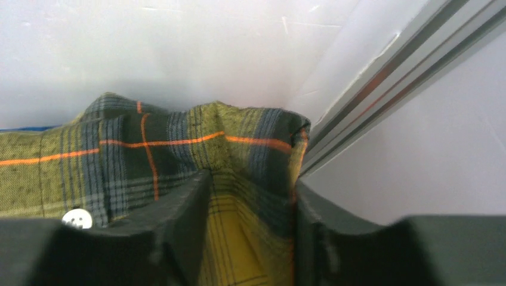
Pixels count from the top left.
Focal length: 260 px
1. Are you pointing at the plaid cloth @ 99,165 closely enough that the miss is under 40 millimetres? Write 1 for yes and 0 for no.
0
